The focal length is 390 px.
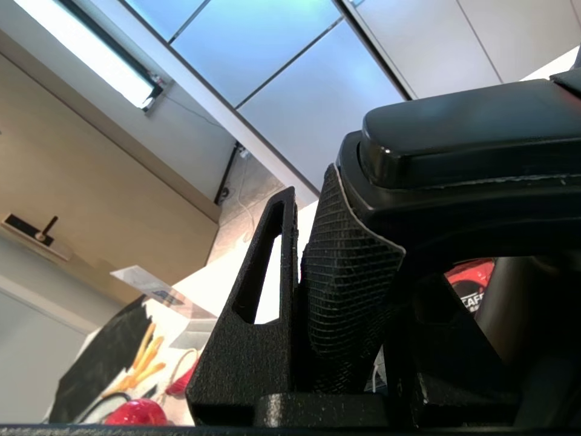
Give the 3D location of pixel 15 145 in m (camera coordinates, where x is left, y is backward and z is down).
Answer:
(1.586, -2.282, -0.417)

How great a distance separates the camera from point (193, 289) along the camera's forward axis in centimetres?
75.4

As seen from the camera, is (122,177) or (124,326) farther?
(122,177)

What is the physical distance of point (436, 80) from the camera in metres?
1.688

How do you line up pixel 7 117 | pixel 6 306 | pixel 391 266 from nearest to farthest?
pixel 391 266
pixel 6 306
pixel 7 117

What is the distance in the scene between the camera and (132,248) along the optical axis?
2588mm

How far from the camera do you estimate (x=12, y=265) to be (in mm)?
2061

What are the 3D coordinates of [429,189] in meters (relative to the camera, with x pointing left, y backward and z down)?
(-0.022, -0.062, -0.005)

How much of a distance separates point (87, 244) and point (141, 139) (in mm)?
1282

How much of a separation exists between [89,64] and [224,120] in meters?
2.131

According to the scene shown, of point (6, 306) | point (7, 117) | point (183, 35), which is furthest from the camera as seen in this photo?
point (7, 117)

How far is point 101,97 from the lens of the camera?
126.53 inches

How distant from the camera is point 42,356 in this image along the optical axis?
1812mm

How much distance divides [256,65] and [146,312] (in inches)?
45.56

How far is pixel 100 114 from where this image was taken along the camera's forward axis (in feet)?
9.472

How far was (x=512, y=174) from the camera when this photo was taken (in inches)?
2.35

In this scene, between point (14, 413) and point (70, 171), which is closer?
point (14, 413)

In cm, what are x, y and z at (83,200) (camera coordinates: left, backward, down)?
(128.9, -246.0, -10.7)

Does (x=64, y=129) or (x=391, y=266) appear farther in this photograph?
(x=64, y=129)

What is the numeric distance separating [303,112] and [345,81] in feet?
0.774

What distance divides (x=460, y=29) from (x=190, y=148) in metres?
2.803

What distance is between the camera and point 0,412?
5.251 ft

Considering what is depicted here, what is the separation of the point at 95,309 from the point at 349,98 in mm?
1839
